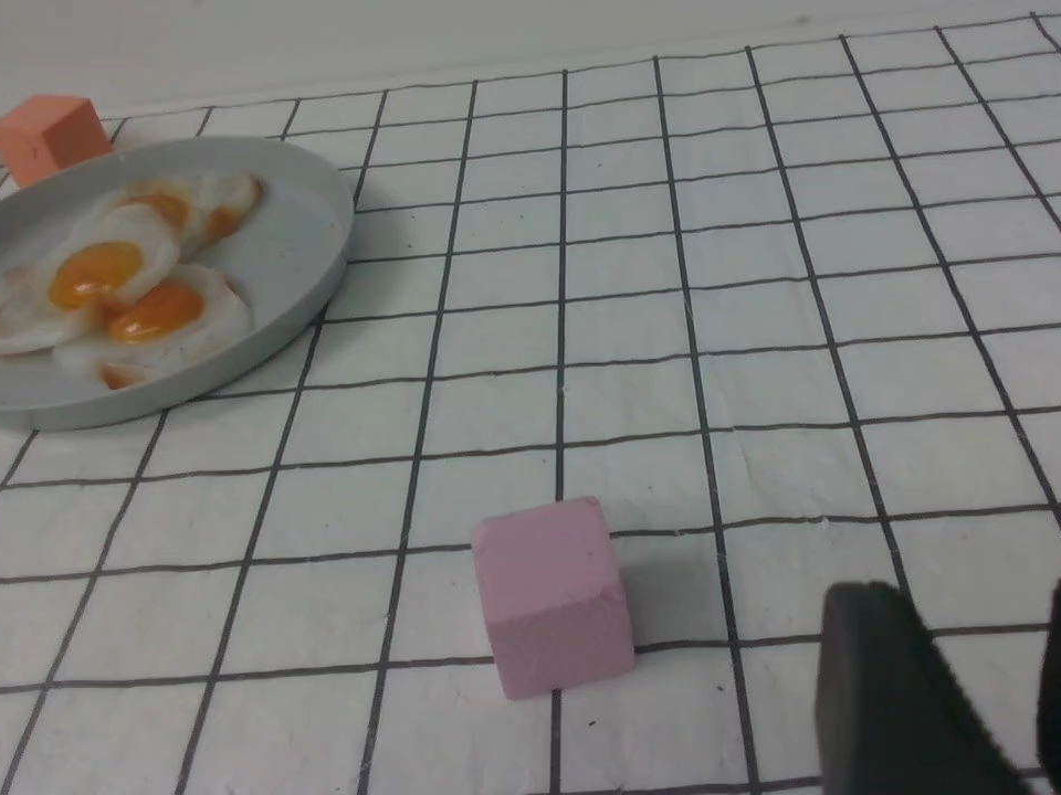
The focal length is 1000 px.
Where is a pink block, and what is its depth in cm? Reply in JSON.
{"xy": [553, 595], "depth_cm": 23.9}
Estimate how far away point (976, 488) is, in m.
0.30
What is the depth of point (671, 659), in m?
0.27
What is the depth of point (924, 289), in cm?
36.6
